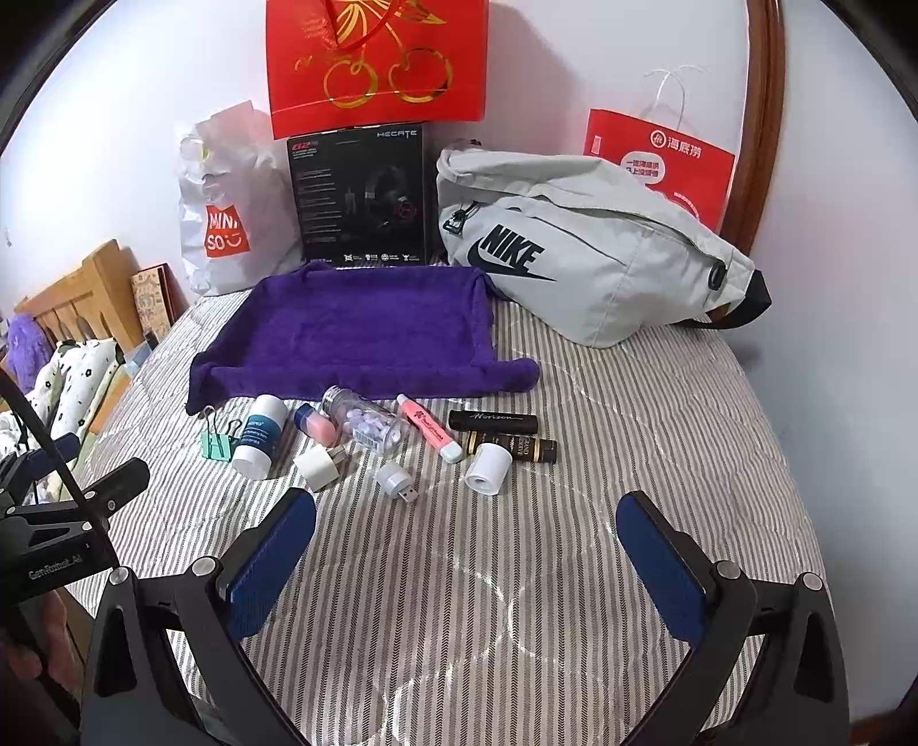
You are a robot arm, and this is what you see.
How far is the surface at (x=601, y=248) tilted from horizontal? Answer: Approximately 58 deg.
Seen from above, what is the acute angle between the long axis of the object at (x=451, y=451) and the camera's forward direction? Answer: Approximately 40 deg.
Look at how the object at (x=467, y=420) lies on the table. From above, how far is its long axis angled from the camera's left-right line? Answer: Approximately 4 deg.
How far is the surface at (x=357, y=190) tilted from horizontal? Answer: Approximately 89 deg.
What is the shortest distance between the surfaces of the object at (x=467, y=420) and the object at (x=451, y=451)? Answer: Approximately 1 cm.
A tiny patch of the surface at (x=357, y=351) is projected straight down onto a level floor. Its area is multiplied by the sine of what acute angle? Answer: Approximately 89 deg.
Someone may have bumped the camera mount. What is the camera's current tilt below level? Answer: Approximately 43 deg.
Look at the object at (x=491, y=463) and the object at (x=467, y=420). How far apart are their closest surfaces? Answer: Approximately 3 cm.
